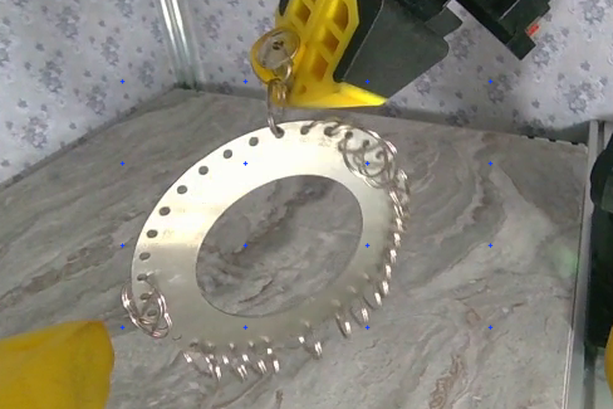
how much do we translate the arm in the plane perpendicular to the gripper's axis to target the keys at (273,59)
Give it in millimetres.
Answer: 32 mm to the left and 26 mm up
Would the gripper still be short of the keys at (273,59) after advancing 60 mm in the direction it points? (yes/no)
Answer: yes
